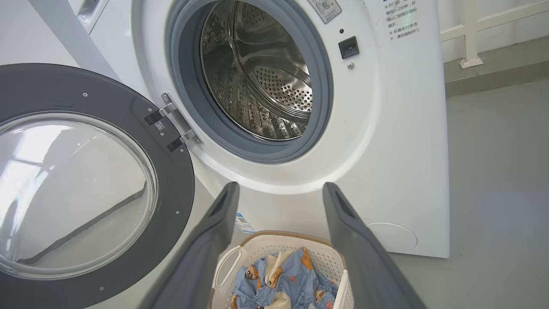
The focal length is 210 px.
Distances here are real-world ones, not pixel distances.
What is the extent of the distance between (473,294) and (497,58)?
3.008 feet

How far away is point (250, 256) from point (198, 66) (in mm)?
458

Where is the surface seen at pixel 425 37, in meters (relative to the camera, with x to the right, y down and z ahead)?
(0.153, -0.117, 0.208)

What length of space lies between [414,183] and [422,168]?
0.03 m

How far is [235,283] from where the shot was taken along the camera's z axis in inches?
17.46

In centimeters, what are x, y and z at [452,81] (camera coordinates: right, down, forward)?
(69.0, -27.8, 79.7)

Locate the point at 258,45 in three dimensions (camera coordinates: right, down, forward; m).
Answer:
(-0.045, -0.312, 0.612)

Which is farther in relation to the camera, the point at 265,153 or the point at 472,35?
the point at 472,35

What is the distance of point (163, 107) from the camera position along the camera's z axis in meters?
0.47

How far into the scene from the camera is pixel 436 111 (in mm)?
244

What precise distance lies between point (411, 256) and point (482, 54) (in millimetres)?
949

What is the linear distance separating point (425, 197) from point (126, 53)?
1.983 feet

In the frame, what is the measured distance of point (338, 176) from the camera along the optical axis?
0.38 meters

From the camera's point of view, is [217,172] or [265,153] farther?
[217,172]

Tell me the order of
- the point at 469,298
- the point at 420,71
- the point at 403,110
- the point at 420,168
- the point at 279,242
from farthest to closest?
1. the point at 279,242
2. the point at 469,298
3. the point at 420,168
4. the point at 403,110
5. the point at 420,71

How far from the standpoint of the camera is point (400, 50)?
22.5cm

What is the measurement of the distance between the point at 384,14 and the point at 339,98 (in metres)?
0.12

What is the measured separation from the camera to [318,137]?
36.5 cm

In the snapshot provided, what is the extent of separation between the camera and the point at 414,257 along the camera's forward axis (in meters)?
0.43

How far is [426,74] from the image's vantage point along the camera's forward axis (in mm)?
227

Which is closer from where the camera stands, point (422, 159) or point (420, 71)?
point (420, 71)

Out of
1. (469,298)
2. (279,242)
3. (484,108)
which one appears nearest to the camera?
(469,298)

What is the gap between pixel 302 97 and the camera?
0.66m
